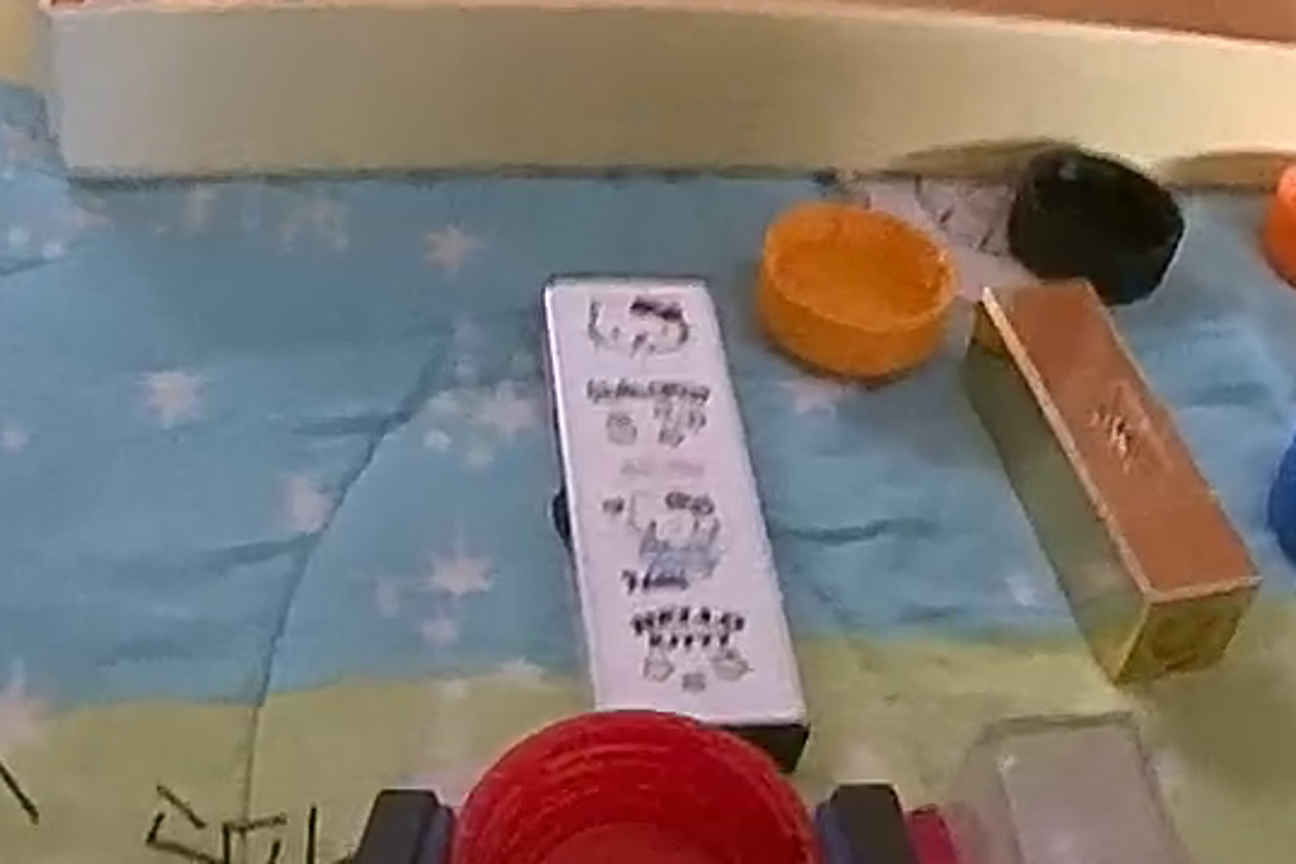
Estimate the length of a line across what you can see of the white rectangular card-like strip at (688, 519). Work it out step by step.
Actual size ≈ 2.5 cm
Opposite edges: (569, 543), (759, 505)
Size in the image = √((759 − 569)² + (543 − 505)²) = 194 px
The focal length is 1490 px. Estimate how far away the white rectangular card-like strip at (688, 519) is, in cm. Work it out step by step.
Distance from the camera = focal length × actual size / size in the image = 1490 × 2.5 / 194 = 19.2 cm
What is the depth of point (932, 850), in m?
0.169
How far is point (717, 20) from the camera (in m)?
0.233
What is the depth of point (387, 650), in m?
0.179
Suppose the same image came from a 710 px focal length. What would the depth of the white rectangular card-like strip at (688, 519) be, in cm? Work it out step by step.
Distance from the camera = focal length × actual size / size in the image = 710 × 2.5 / 194 = 9.1 cm
